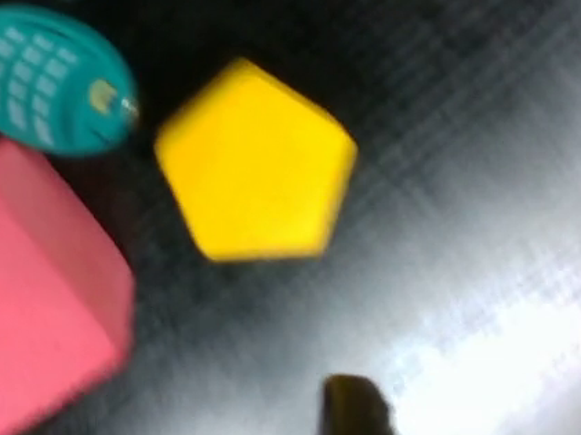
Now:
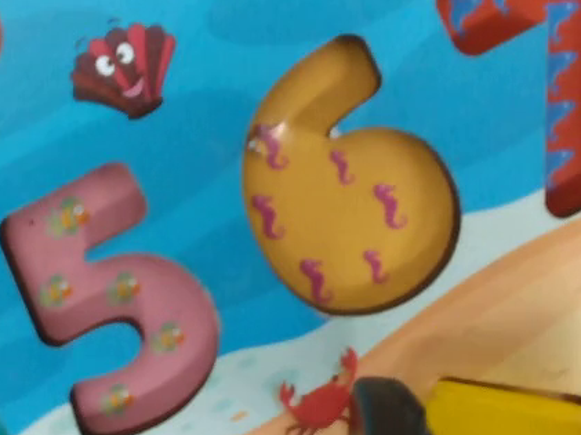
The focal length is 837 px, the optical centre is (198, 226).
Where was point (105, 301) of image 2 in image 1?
out of view
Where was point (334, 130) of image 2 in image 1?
out of view
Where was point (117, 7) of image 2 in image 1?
out of view
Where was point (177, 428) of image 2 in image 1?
out of view
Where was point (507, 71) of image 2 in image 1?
out of view
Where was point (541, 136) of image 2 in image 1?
out of view
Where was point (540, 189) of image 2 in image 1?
out of view
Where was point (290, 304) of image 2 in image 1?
out of view
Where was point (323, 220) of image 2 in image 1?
out of view
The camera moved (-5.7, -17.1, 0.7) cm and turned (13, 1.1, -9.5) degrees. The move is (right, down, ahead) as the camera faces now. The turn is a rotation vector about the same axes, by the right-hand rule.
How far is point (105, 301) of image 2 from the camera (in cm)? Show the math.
In image 1: out of view, so can't triangulate
Estimated depth ≈ 12.9 cm
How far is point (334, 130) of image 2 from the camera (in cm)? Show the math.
In image 1: out of view, so can't triangulate
Estimated depth ≈ 12.5 cm
